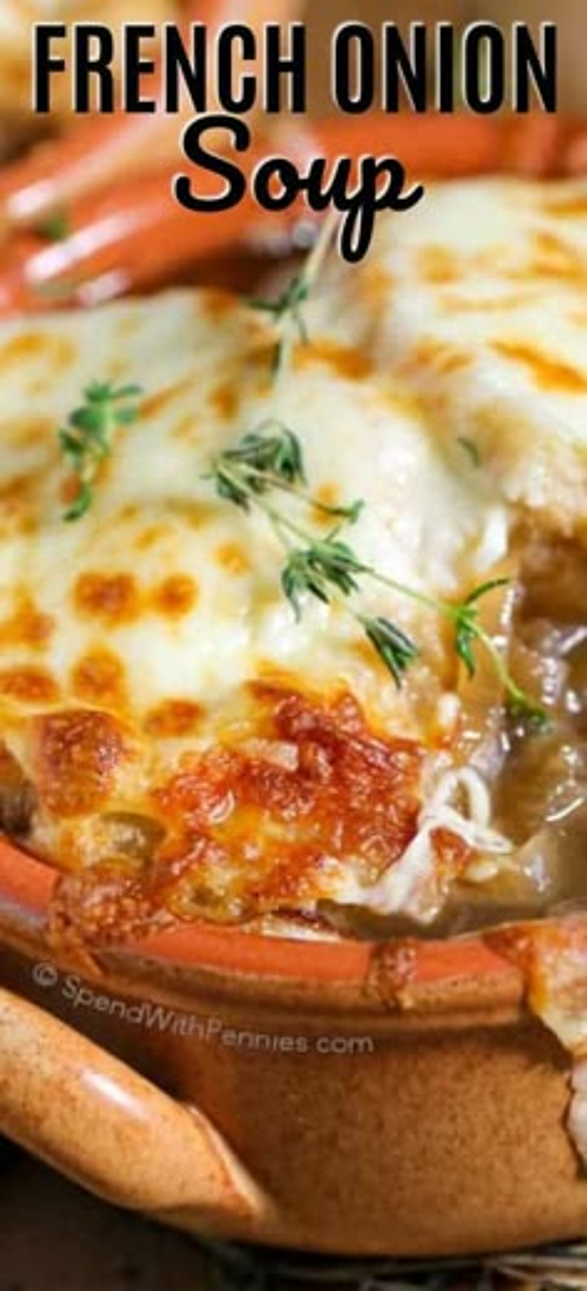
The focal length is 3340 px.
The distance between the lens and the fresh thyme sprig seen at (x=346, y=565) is 0.460m.
